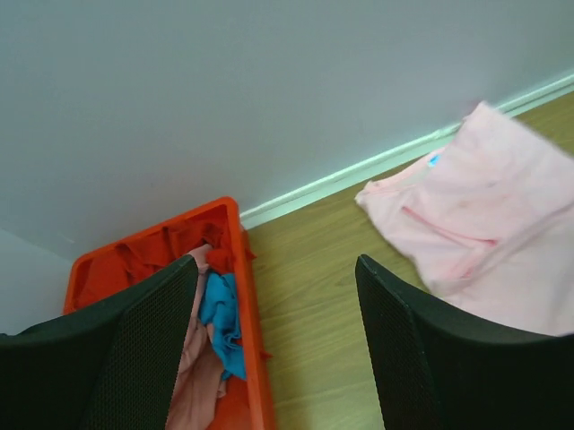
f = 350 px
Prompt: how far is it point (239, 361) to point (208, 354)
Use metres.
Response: 0.064 metres

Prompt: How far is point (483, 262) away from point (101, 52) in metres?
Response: 0.458 metres

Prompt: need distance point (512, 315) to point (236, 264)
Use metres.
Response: 0.314 metres

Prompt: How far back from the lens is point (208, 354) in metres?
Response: 0.441 metres

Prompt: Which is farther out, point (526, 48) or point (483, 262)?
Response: Point (526, 48)

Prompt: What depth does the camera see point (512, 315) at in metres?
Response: 0.368 metres

